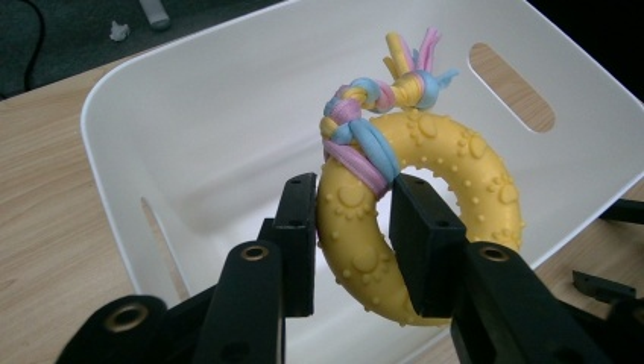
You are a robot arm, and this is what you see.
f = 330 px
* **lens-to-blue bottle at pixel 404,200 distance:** Not in frame
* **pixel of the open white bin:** 189,129
